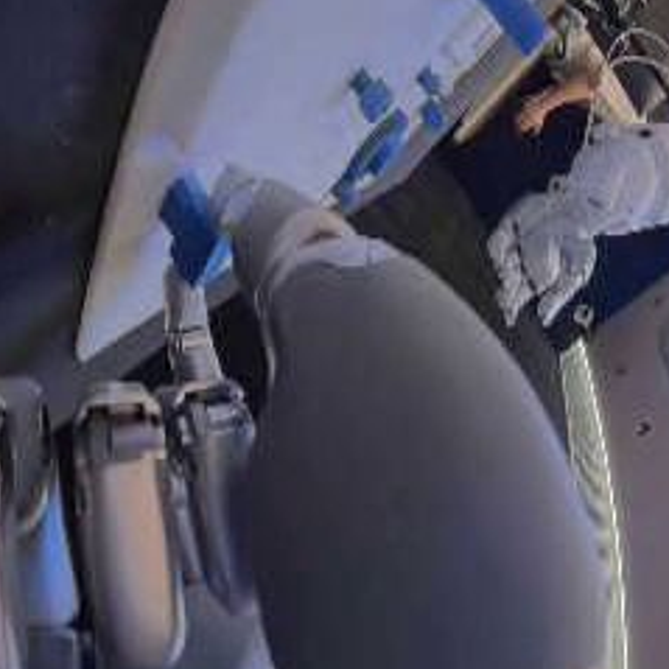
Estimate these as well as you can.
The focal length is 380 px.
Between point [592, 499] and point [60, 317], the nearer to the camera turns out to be point [60, 317].
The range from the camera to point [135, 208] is 0.103 m.
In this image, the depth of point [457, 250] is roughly 1.985 m.
